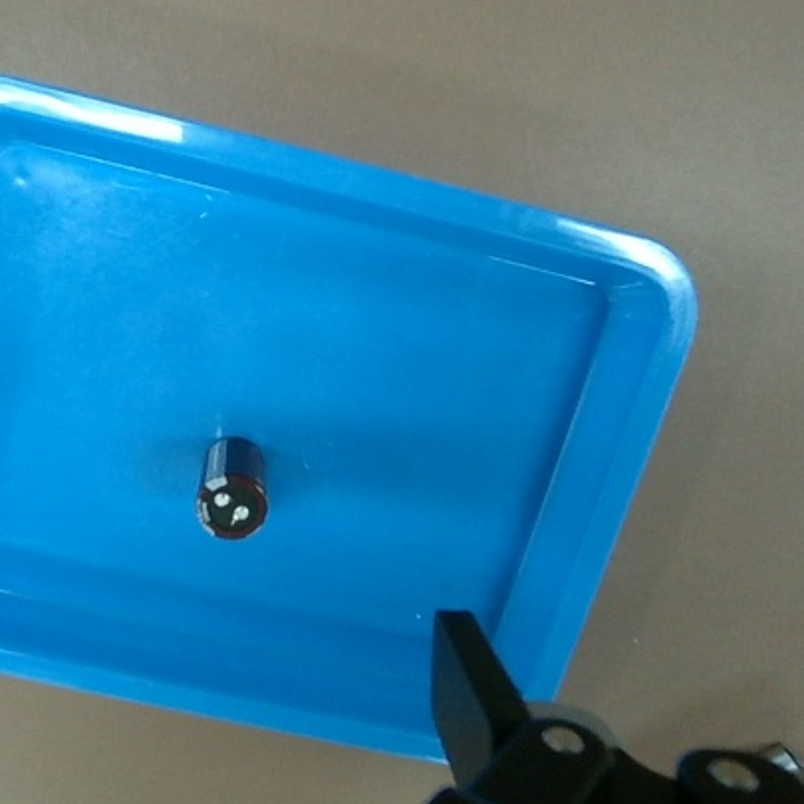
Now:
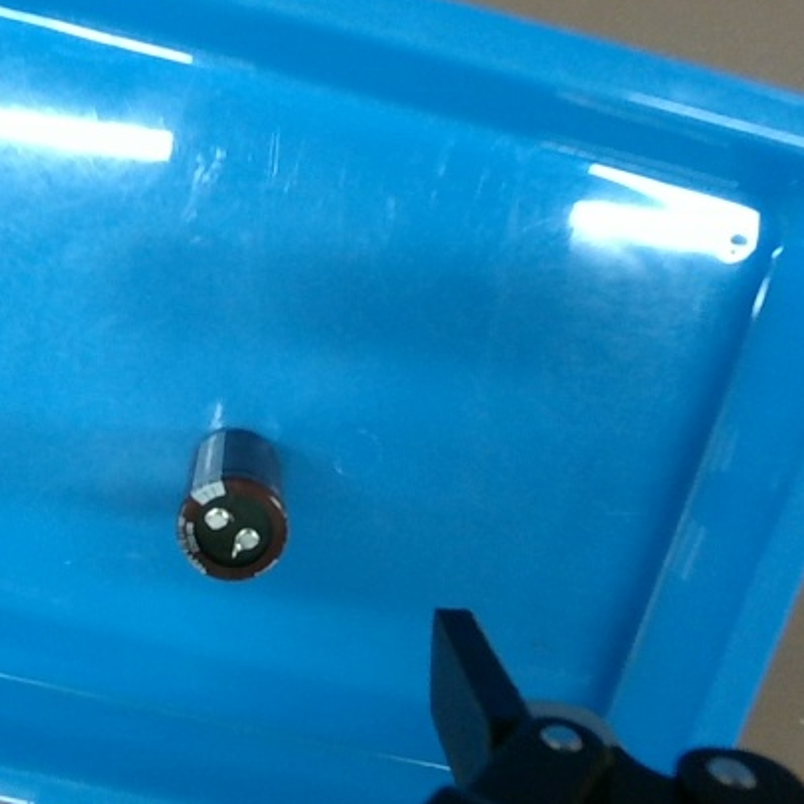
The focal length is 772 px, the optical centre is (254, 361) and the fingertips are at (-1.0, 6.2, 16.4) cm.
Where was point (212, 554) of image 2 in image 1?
[218, 523]
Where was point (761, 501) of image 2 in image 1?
[593, 484]
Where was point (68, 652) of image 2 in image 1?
[115, 588]
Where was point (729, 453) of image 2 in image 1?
[575, 453]
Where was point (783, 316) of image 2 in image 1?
[609, 363]
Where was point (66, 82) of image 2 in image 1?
[119, 204]
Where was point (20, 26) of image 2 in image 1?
[89, 165]
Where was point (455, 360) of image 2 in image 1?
[387, 391]
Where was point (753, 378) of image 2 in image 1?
[591, 403]
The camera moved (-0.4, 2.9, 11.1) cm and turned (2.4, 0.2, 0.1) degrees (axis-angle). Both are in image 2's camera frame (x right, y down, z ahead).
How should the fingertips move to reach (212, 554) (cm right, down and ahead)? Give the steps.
Same point in image 1: (218, 523)
Lens distortion: small
With the camera's turn undone = (218, 523) rotated by (-2.4, -0.2, -0.1) degrees = (215, 557)
Shift in x = 215 - 212 = 3 px, too small to triangulate
Depth by eye ≈ 21.0 cm
Right of the camera = (x - centre x) · depth / focal length = (212 - 254) · 21.0 / 772 = -1.1 cm
Down from the camera = (y - centre y) · depth / focal length = (554 - 361) · 21.0 / 772 = 5.2 cm
From the fingertips = (right, down, depth) - fingertips = (-1.1, 5.2, 21.0) - (-1.0, 6.2, 16.4) = (-0.1, -1.0, 4.6) cm
Would closing now pinch that exact spot? no
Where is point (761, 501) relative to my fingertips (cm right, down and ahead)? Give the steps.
Same point in image 1: (593, 484)
Lens distortion: small
With the camera's turn undone = (593, 484) rotated by (-2.4, -0.2, -0.1) degrees = (593, 517)
Shift in x = 593 - 761 = -168 px
Pixels from centre = 593 - 254 = 339 px
Depth = (focal length · move right - pixels from centre · move ahead) / shift = (772 · (-0.4) - 339 · 11.1) / (-168) = (-308.8 - 3762.9) / (-168) = -4071.7 / (-168) = 24.2 cm
Right of the camera ≈ 16.1 cm
Down from the camera ≈ 4.4 cm
From the fingertips = (right, down, depth) - fingertips = (16.1, 4.4, 24.2) - (-1.0, 6.2, 16.4) = (17.1, -1.8, 7.8) cm
Would closing now pinch that exact spot? no
